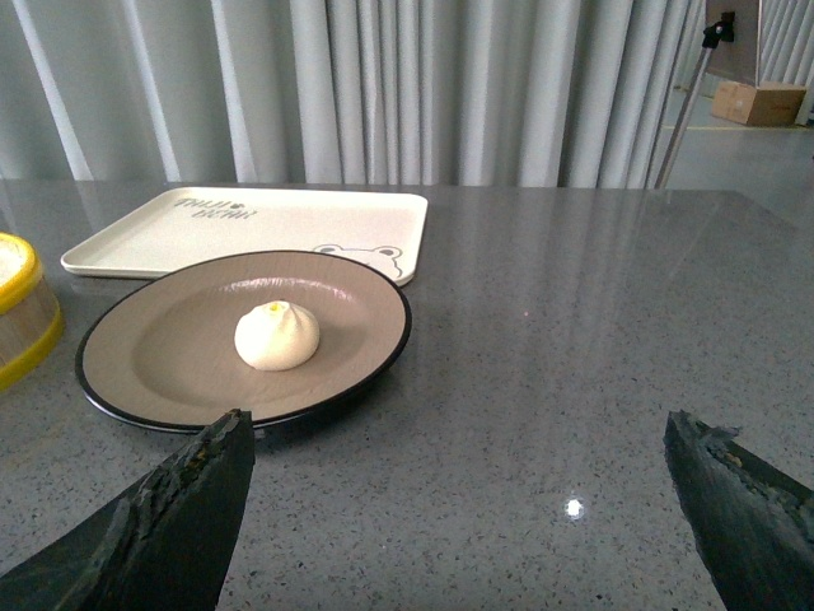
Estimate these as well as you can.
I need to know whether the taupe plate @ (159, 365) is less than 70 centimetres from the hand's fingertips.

Yes.

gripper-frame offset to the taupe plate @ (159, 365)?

17.8 centimetres left, 13.5 centimetres down, 20.4 centimetres forward.

